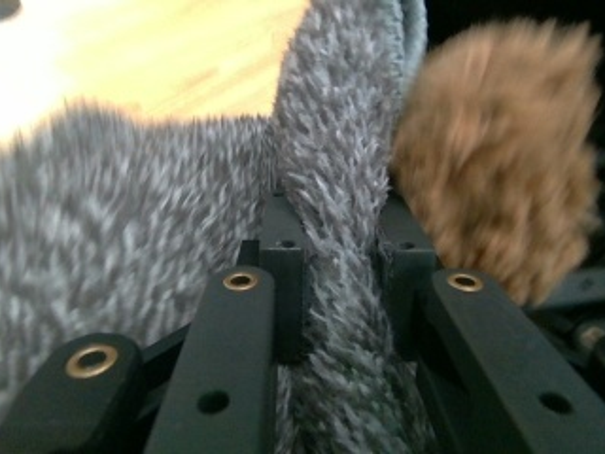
Prompt: Please report the distance between the lens and pixel <358, 97>. Reply in plain English.
Response: From the lens, pixel <358, 97> is about 10.0 cm away.

Prompt: Please give distance of pixel <352, 216> from pixel <276, 220>. Reply in plain English.
Response: The distance separating pixel <352, 216> and pixel <276, 220> is roughly 1.7 cm.

Prompt: Could you check if pixel <299, 398> is closer to the camera than 20 cm? Return a boolean.
Response: true

Prompt: Now determine: pixel <150, 296> or pixel <276, 220>, which is farther from the camera? Reply in plain English.
Response: Between pixel <276, 220> and pixel <150, 296>, the one that lies farther from the camera is pixel <150, 296>.

Prompt: What's the 3D distance pixel <299, 398> to pixel <292, 146>? Reply in plain English.
Response: Taking depth into account, pixel <299, 398> and pixel <292, 146> are 5.7 cm apart.

Prompt: Does pixel <352, 216> sit beyond the 5 cm mark from the camera? Return a boolean.
Response: true

